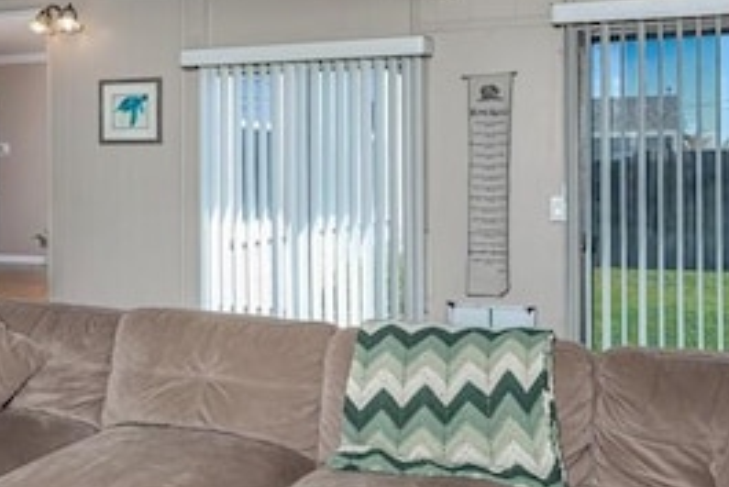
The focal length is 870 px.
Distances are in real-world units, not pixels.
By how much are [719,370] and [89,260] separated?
4.08 m

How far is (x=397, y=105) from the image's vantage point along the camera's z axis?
473 cm

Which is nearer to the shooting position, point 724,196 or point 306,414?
point 306,414

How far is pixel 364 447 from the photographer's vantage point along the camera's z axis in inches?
104

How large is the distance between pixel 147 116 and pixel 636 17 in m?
2.89

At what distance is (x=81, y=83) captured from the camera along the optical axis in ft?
17.9

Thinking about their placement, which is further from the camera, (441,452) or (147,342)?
(147,342)

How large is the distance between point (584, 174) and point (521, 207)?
362 mm

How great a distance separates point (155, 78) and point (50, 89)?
771mm

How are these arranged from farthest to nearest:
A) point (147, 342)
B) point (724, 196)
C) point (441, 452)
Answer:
point (724, 196) > point (147, 342) > point (441, 452)

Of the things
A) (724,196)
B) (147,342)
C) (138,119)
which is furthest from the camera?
(138,119)

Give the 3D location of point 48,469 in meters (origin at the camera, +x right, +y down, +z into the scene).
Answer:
(-0.93, 0.67, 2.63)

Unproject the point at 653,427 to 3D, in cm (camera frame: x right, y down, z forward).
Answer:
(82, 52, 248)

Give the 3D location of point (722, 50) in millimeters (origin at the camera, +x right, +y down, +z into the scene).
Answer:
(1711, -922, 4122)

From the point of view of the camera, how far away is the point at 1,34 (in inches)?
337

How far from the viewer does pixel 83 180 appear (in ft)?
18.1

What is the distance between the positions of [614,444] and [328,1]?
3.23 metres

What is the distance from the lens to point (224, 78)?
201 inches

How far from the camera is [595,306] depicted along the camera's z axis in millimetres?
4453

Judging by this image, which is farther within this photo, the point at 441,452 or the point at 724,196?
the point at 724,196

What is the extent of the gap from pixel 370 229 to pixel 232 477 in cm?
243

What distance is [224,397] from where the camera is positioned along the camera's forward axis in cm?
297

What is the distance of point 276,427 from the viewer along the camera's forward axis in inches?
113
